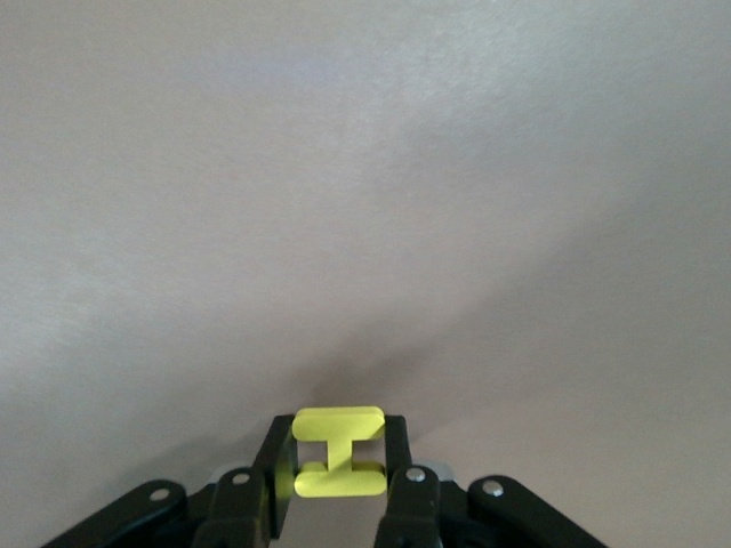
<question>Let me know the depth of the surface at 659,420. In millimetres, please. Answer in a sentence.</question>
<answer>From the viewpoint of this photo, the surface at 659,420 is 186 mm away.</answer>
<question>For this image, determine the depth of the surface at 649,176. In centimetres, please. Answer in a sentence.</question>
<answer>The camera sees the surface at 649,176 at a depth of 17.4 cm.</answer>
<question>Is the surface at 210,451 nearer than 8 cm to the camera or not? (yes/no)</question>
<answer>no</answer>
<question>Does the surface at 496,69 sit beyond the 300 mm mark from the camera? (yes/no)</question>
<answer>no</answer>
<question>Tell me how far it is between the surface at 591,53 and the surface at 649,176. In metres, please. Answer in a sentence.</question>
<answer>distance from the surface at 591,53 to the surface at 649,176 is roughly 0.053 m</answer>
